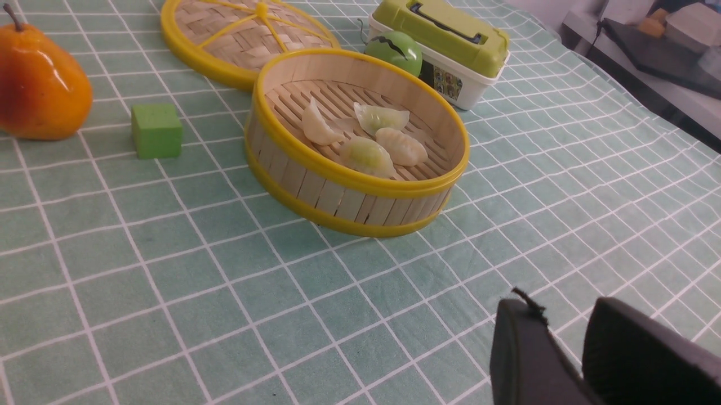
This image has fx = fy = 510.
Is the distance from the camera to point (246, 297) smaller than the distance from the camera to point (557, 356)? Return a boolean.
False
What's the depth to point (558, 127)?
Depth: 75.7 cm.
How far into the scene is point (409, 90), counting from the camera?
It's about 58.6 cm away.
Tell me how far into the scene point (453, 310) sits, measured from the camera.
Its depth is about 43.9 cm.
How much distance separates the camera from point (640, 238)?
It's 61.6 cm away.
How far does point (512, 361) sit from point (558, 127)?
72.8 cm or so.
